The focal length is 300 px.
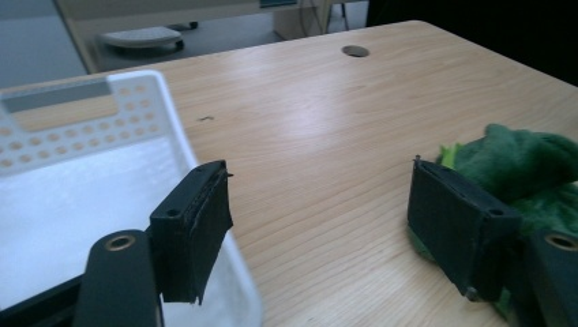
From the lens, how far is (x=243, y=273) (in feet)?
0.47

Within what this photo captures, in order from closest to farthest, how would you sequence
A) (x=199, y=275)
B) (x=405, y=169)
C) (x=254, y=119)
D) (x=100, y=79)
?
(x=199, y=275)
(x=100, y=79)
(x=405, y=169)
(x=254, y=119)

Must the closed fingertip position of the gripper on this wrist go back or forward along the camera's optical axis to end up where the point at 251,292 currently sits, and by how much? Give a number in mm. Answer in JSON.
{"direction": "forward", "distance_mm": 24}

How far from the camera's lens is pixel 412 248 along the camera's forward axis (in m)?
0.24

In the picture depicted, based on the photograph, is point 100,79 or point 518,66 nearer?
point 100,79

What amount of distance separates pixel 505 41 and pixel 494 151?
2.706ft

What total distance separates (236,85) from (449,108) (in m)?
0.29

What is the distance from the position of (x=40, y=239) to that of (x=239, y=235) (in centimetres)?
15.6

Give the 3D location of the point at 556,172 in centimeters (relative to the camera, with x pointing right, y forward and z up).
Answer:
(17.0, 18.7, -0.5)

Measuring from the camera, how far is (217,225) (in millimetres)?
89

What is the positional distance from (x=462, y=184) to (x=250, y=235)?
191 millimetres

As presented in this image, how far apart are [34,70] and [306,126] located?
1.05 metres

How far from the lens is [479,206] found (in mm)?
70

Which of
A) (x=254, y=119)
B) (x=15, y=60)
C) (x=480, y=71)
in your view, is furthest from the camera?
(x=15, y=60)

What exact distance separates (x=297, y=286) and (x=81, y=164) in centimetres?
24.1

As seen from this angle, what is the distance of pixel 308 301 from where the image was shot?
20.9 cm

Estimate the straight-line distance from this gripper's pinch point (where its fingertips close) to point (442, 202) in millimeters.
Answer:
46

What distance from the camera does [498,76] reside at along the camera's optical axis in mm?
473

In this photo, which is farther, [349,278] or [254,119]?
[254,119]

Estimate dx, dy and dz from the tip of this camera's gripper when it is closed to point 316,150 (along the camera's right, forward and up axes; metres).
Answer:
(0.021, 0.211, 0.022)

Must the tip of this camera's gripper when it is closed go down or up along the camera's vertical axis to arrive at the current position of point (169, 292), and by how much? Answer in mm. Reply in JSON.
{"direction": "down", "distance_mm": 24}

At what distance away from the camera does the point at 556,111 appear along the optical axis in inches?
16.04

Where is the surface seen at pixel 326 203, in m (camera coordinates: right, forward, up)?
(0.034, 0.273, -0.037)

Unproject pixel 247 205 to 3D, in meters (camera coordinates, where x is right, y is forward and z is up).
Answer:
(-0.038, 0.268, -0.037)

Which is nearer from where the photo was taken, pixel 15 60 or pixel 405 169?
pixel 405 169

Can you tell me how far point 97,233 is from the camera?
0.24 meters

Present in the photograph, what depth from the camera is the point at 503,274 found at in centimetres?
6.9
